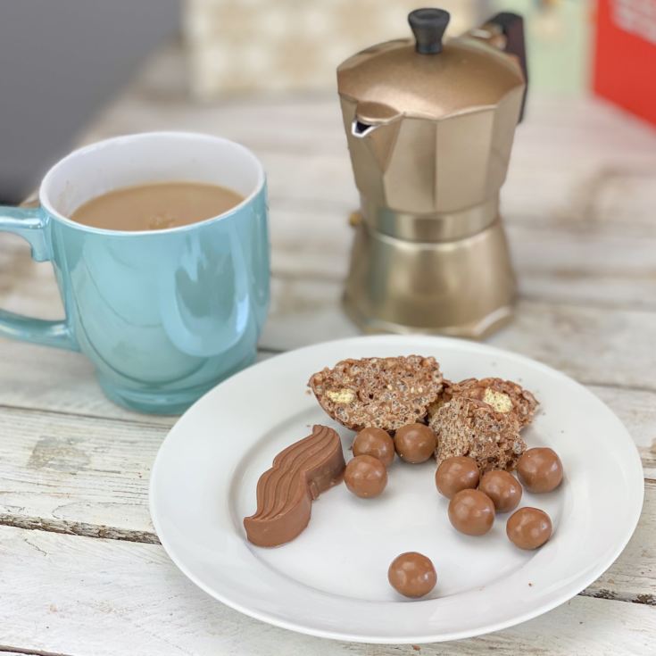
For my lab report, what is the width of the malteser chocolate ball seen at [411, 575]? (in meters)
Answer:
0.019m
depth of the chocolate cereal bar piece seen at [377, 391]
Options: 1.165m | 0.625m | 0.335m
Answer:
0.625m
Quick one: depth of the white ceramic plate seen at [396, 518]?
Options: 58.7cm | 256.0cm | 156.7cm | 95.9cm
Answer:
58.7cm
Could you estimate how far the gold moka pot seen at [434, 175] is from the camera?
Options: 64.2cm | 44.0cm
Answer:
64.2cm
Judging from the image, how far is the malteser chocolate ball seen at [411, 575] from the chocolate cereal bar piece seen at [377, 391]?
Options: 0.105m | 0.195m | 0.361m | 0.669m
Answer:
0.105m
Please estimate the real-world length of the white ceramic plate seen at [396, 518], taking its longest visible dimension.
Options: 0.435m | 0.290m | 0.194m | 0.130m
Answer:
0.194m
